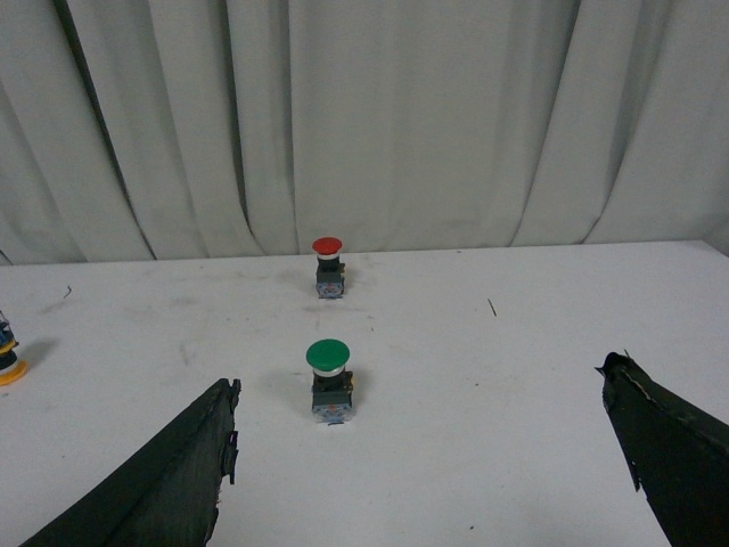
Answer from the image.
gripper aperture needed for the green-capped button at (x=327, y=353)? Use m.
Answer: Around 0.037 metres across.
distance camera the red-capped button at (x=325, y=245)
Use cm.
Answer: Its depth is about 58.2 centimetres.
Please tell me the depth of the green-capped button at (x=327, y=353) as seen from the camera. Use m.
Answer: 0.399 metres, roughly.
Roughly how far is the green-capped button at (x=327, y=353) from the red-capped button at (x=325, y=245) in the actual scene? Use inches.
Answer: My estimate is 8.4 inches.
